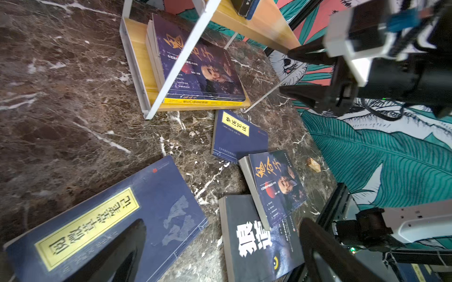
The arm sets a ruler down so it separates the portrait book seen at (275, 185) from the purple book seen at (207, 79). Which side of the ruler is the purple book seen at (207, 79) on in the image, right or left? Return JSON.

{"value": "left"}

Sliding a ruler held flat across the picture from its bottom edge upward, which of the navy book seen at (74, 248) or the purple book seen at (207, 79) does the ruler reach first? Return JSON.

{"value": "the navy book"}

If columns are counted from the image's left edge, is the navy book seen at (74, 248)'s column number minus the purple book seen at (207, 79)'s negative or positive? Return JSON.

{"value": "negative"}

To nest the portrait book seen at (275, 185) onto the navy book seen at (74, 248), which horizontal direction must the portrait book seen at (275, 185) move as the camera sees it: right or left? Return JSON.

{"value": "left"}

